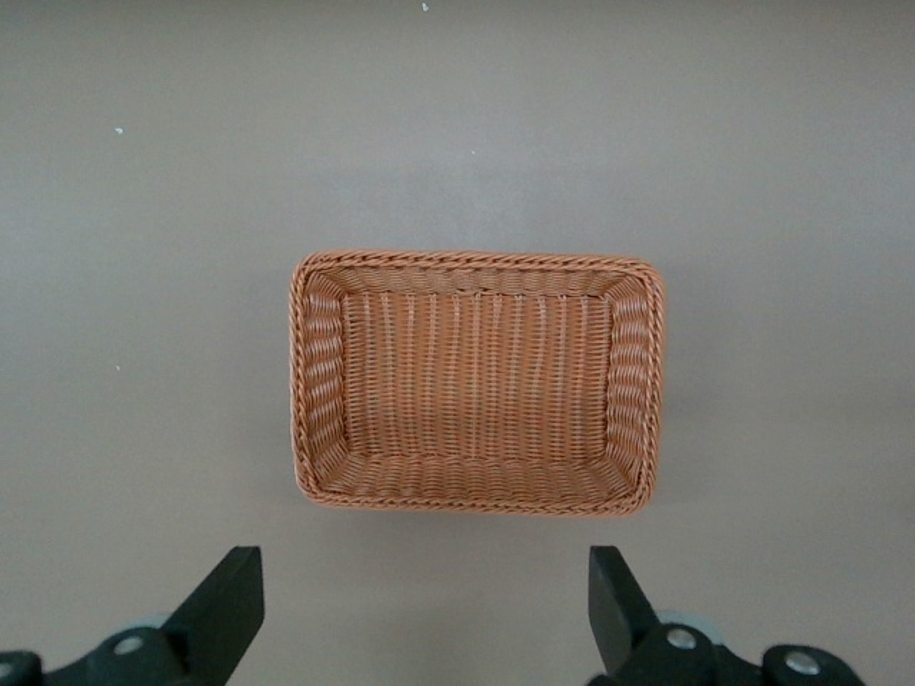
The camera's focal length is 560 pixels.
### how far in front of the tool tip is the brown basket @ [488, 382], along the approach
Tell me briefly.
About 41.0 cm.

### What direction, left or right, puts the gripper in line with the brown basket? Tell me briefly.
I'm going with right.

